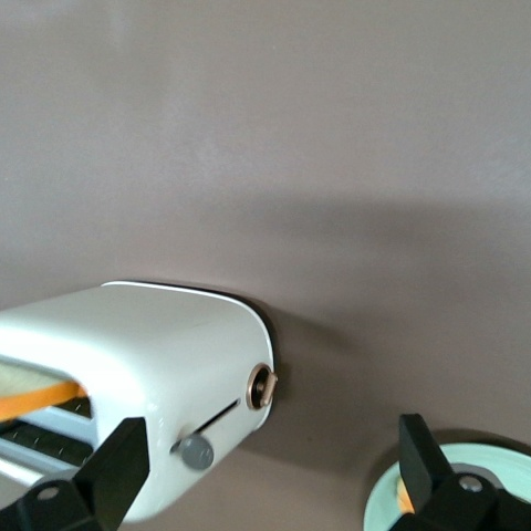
Out of the gold-ringed dial @ 263,387 and the toaster @ 134,354, the TCP is closer to the toaster.
